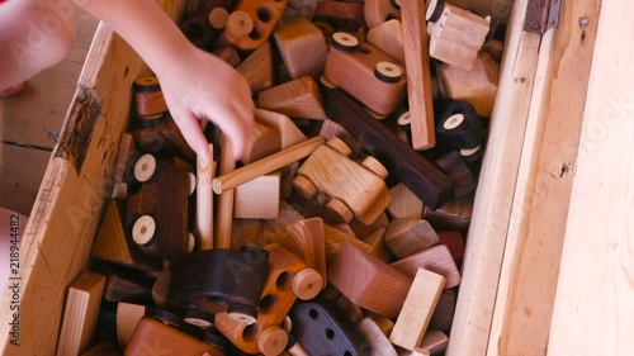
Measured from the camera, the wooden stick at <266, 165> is 972 mm away.
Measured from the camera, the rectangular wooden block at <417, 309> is 904 mm away.
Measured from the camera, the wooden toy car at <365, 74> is 986 mm away.
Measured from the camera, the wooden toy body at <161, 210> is 929 mm away.
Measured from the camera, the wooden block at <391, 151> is 971 mm away.
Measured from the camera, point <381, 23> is 1051 mm away.
